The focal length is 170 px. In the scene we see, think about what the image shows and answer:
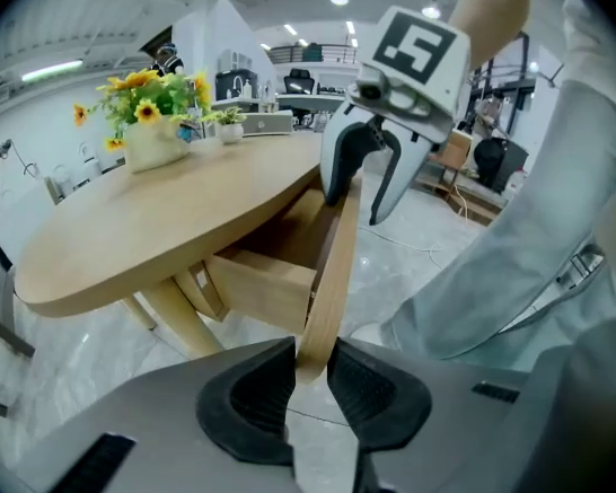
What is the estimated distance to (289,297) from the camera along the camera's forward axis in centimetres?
12.1

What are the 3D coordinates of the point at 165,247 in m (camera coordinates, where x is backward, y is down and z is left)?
(-0.071, 0.000, 0.071)

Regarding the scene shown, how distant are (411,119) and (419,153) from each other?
33mm

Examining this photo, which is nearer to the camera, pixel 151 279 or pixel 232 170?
pixel 151 279

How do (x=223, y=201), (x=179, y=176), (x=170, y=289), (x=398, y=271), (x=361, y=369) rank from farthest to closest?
(x=398, y=271)
(x=179, y=176)
(x=170, y=289)
(x=223, y=201)
(x=361, y=369)

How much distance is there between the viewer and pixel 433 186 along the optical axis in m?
1.825

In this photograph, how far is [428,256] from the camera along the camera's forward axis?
2.643ft

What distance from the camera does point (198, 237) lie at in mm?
79

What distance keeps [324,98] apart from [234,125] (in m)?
1.638

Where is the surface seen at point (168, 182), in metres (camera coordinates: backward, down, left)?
(-0.144, -0.069, 0.145)

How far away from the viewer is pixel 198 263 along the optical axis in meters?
0.125

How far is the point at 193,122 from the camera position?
0.612 ft

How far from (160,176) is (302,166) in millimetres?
175

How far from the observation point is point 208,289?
0.142m

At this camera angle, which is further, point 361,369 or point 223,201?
point 223,201

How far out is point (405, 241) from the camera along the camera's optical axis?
34.98 inches

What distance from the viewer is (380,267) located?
714 millimetres

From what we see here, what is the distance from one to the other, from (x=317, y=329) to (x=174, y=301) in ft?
0.475

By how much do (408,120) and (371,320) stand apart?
550 millimetres

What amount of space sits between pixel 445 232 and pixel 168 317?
57.42 inches

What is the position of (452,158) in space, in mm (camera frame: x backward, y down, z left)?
(-1321, -921, -1468)

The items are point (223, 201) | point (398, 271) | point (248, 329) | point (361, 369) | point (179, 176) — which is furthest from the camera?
point (398, 271)

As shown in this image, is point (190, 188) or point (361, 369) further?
point (190, 188)
